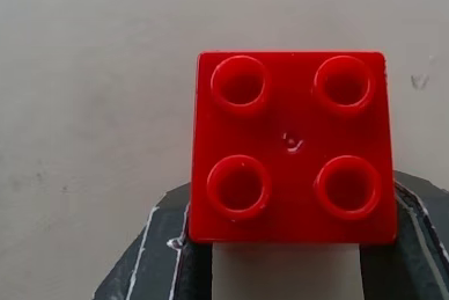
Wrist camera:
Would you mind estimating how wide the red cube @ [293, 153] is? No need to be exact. Approximately 3 centimeters.
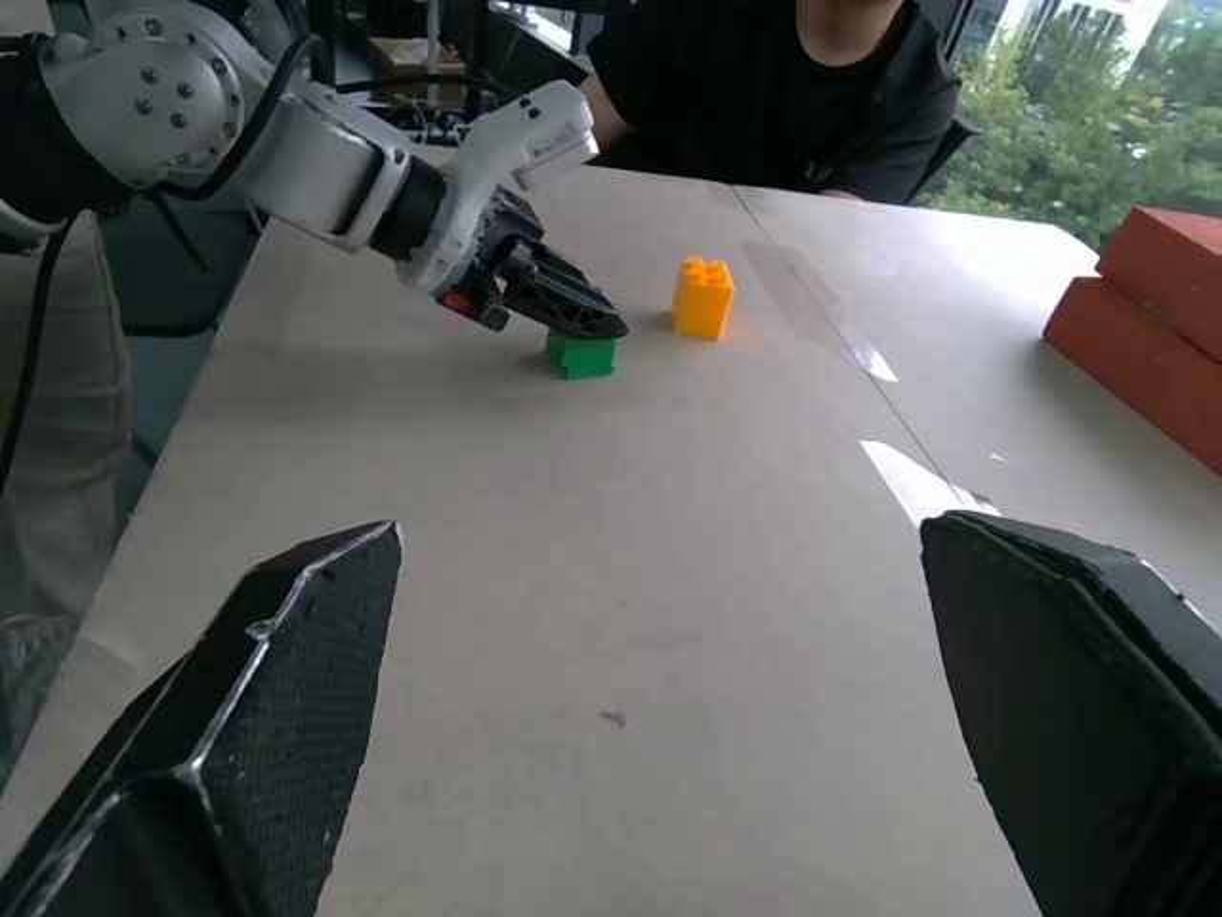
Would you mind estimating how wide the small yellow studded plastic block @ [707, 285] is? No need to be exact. Approximately 4 centimeters.
